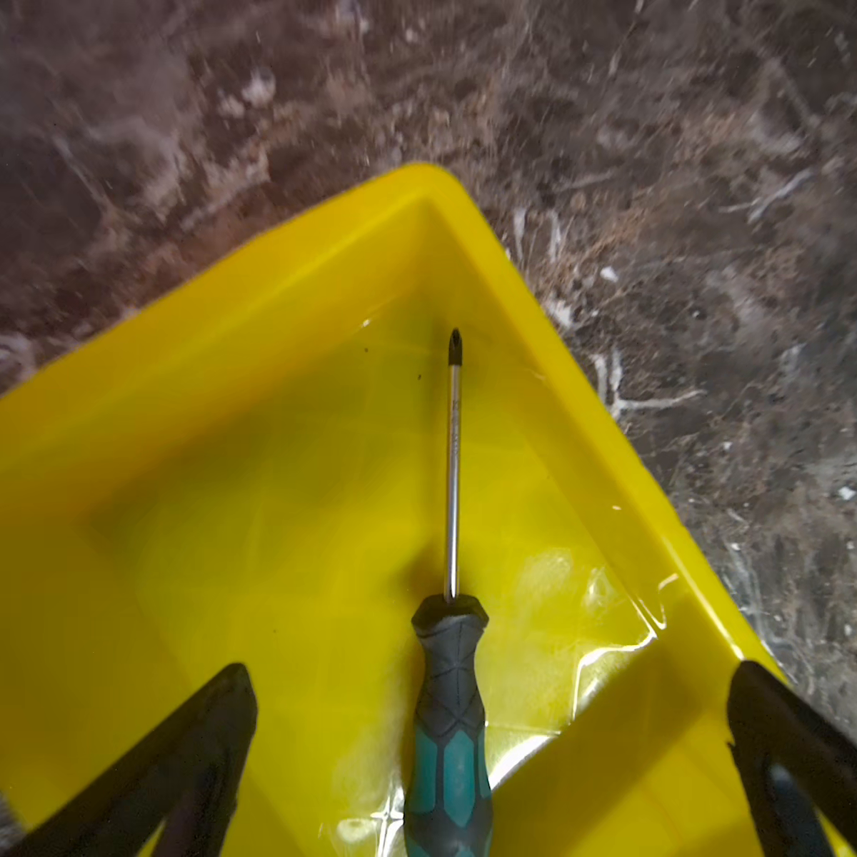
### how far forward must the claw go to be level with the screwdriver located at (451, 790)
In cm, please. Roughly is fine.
3

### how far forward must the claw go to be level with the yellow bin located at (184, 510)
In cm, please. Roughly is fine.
8

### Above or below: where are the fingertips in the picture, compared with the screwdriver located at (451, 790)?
above

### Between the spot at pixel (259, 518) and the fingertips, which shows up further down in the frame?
the fingertips

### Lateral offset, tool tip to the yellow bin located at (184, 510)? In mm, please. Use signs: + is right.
-110

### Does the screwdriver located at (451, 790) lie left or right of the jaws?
left

